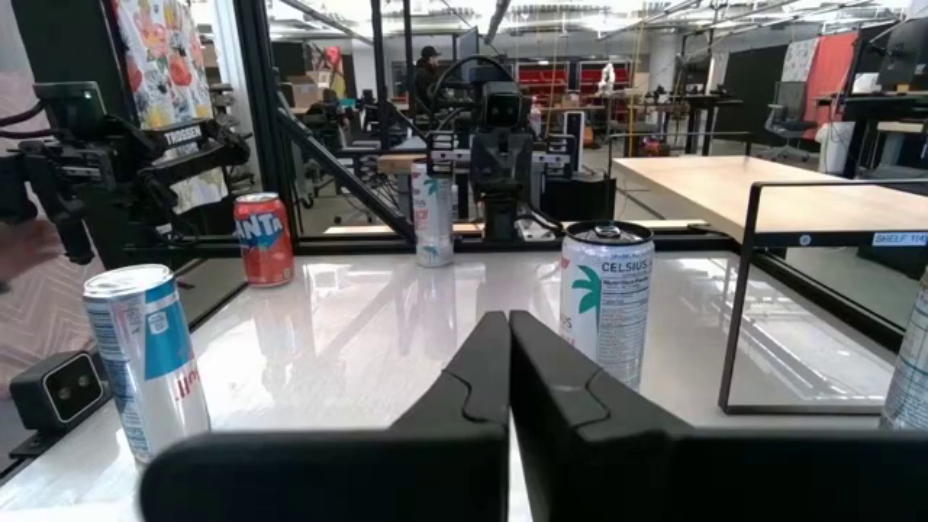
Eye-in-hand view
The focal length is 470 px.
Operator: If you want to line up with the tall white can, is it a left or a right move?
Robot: right
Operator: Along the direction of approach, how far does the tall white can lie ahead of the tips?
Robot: 15.9 centimeters
